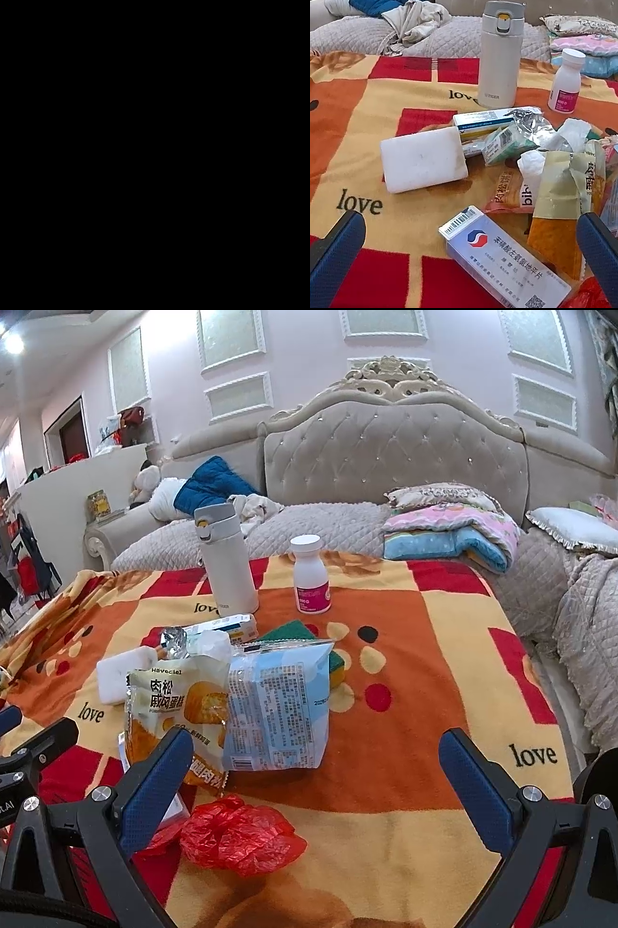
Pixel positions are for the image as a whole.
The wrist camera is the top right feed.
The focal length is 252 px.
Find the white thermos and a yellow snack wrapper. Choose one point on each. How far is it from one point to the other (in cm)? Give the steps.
White thermos: at (498, 55), depth ≈ 35.1 cm
Yellow snack wrapper: at (560, 201), depth ≈ 16.0 cm
Difference across the image ≈ 17.1 cm
Depth difference = 35.1 - 16.0 = 19.1 cm
Distance = sqrt(difference across the image^2 + depth difference^2) = sqrt(17.1^2 + 19.1^2) = 25.6 cm
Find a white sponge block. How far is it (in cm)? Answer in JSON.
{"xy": [422, 158], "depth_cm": 25.6}
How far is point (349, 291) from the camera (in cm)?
17.7
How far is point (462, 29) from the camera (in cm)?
109.6
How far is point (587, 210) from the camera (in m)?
0.159
